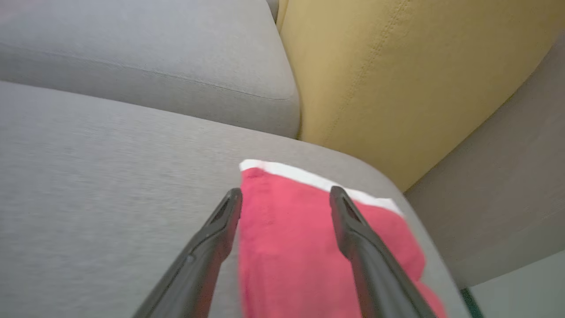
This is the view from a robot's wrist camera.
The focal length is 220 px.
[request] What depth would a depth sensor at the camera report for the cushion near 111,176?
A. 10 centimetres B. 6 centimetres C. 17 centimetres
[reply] C
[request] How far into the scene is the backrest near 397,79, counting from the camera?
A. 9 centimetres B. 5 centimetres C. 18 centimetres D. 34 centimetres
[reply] D
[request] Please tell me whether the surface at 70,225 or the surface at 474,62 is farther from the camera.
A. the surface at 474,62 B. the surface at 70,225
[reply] A
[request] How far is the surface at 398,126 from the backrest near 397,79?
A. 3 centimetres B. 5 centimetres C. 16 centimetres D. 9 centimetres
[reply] D
